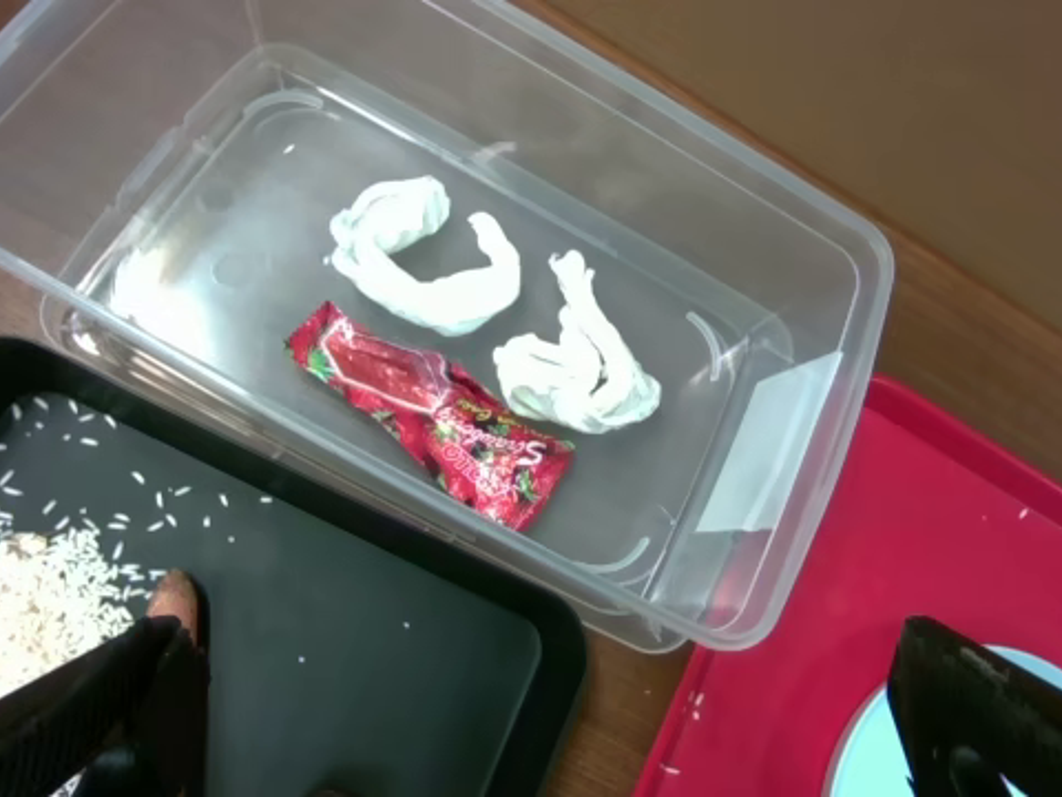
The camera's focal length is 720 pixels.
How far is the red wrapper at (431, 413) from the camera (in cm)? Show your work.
Real size ~ 13.3 cm
Opposite edges: (304, 324), (547, 495)
Size in pixels = sqrt((547 - 304)**2 + (495 - 324)**2) = 297 px
Depth = focal length * real size / size in pixels = 720 * 13.3 / 297 = 32.2 cm
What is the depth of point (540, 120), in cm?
33.2
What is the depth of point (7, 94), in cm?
24.2
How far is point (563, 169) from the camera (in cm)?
35.7
